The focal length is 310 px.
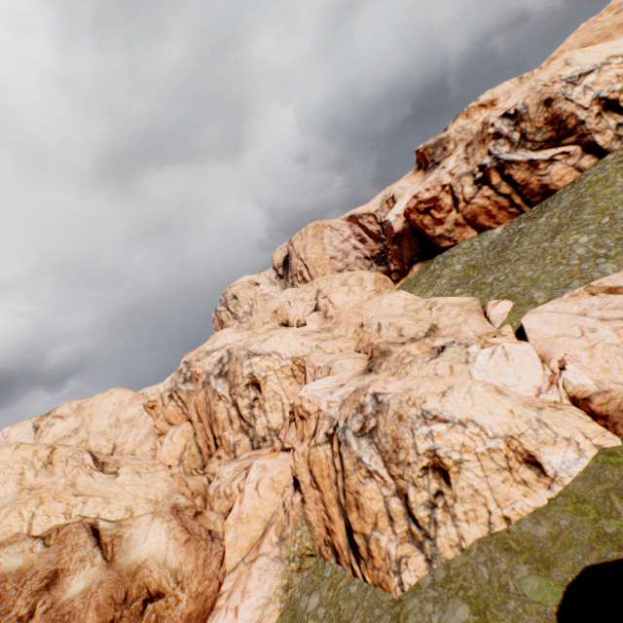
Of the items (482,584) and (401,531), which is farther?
(401,531)

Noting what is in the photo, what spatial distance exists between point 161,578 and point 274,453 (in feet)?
40.2

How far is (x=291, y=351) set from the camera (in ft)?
127

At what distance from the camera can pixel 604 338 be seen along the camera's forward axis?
1984cm

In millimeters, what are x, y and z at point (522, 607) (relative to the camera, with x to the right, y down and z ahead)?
(7876, 11077, 11641)

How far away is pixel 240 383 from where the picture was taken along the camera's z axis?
1517 inches

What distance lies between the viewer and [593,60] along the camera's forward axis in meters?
38.1

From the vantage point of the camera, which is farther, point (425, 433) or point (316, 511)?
point (316, 511)

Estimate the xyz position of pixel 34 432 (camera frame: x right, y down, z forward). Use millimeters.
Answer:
(-69680, 30493, 78375)

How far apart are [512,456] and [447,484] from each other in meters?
3.50

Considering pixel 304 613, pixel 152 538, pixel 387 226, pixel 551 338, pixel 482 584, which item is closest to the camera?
pixel 482 584

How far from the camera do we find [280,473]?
25422 millimetres

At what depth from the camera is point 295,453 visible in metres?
22.9

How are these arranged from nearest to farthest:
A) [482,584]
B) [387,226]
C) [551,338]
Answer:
1. [482,584]
2. [551,338]
3. [387,226]

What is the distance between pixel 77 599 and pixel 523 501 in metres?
22.2

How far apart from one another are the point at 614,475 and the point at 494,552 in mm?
6213

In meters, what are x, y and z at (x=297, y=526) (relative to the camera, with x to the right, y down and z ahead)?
(-0.95, 14.47, 21.00)

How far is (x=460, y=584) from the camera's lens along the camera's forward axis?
13711mm

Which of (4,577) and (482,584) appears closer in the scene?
(482,584)

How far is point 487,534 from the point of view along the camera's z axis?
14883mm

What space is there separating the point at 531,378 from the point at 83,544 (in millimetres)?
27841

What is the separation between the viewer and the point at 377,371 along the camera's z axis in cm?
2814

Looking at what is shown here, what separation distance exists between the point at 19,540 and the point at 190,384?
37776mm
